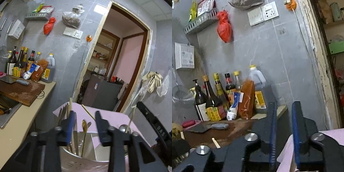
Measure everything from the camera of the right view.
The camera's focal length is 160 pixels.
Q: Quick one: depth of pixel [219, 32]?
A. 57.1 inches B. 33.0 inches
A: B.
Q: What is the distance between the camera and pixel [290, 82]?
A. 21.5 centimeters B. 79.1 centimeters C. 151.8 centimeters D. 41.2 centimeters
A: B.
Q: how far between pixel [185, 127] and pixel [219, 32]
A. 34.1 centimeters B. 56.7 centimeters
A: B.
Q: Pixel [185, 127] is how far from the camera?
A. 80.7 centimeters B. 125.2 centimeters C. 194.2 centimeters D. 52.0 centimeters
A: A.
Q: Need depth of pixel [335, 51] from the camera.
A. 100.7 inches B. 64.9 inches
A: B.
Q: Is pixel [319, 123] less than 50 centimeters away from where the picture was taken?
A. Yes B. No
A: B.
